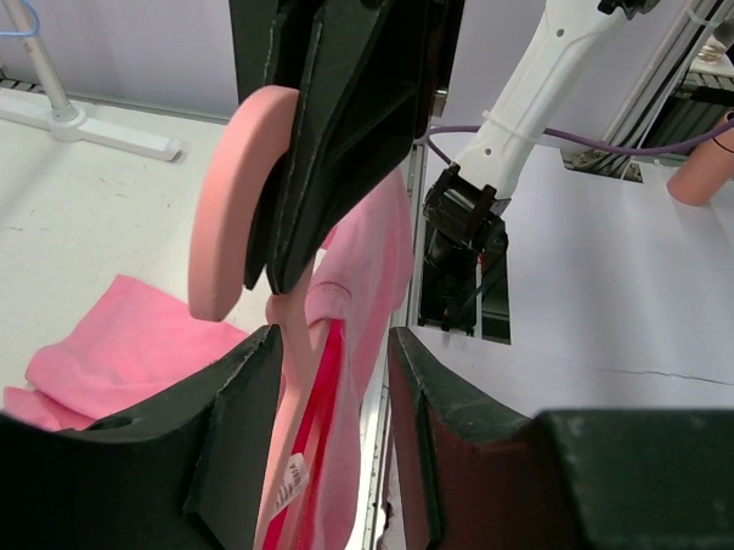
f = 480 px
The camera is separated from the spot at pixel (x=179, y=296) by 561 millimetres.
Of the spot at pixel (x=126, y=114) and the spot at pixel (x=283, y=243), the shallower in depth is the spot at pixel (x=283, y=243).
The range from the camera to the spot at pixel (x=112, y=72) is 792 millimetres.
